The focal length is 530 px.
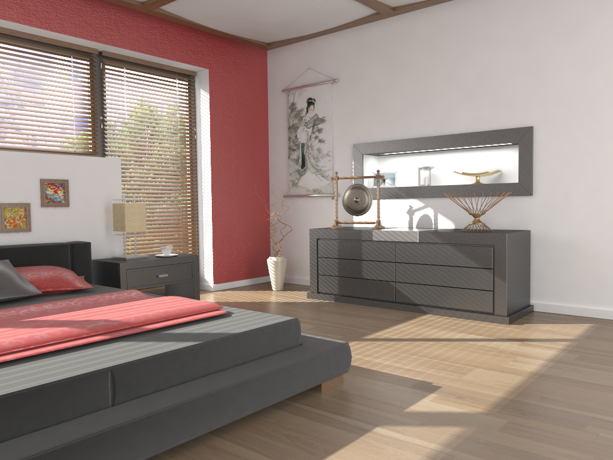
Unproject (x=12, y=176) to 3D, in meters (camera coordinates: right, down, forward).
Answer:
(-1.99, -0.36, 3.59)

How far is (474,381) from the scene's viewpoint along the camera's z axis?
2.42 metres

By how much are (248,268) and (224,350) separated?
3422mm

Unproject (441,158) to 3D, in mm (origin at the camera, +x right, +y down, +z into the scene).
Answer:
(1186, -628, 4663)

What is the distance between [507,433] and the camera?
1.87m

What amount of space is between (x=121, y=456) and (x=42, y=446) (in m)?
0.23

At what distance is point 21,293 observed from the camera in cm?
286

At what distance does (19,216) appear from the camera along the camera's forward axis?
3.63 m

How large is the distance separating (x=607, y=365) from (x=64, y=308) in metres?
2.66

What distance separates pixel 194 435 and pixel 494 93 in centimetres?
343

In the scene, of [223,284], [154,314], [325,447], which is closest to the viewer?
[325,447]

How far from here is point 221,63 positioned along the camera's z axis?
5117mm

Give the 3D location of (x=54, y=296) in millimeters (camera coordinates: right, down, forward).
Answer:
(-1448, 380, 3047)

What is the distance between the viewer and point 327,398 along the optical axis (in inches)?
87.7

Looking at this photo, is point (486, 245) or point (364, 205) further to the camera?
point (364, 205)

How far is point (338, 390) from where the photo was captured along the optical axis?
2322mm

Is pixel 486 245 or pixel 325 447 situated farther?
pixel 486 245

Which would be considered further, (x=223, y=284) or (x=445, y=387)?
(x=223, y=284)

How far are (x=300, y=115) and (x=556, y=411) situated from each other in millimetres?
3886

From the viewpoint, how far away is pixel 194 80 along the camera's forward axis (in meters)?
5.13

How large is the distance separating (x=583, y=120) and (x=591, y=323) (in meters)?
1.40

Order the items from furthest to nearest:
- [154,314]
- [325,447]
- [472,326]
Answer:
[472,326], [154,314], [325,447]

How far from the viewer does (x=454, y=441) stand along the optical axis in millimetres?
1815
